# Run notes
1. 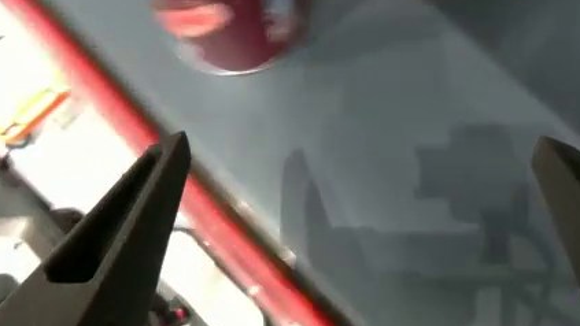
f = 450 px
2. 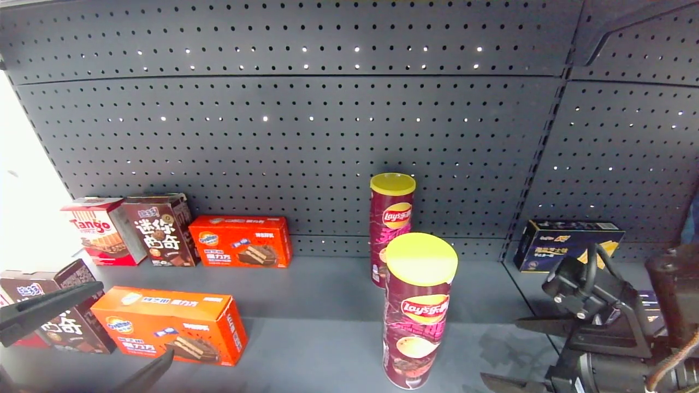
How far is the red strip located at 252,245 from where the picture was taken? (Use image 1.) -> I'd estimate 20.3 cm.
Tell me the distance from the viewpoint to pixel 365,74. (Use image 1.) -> That's 21.7 cm.
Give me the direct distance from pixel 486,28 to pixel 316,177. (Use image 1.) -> ~11.6 cm
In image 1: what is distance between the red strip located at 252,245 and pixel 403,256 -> Looks like 6.7 cm.
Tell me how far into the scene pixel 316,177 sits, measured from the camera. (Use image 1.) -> Somewhere near 20.8 cm.
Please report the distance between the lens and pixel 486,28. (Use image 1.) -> Roughly 21.9 cm.
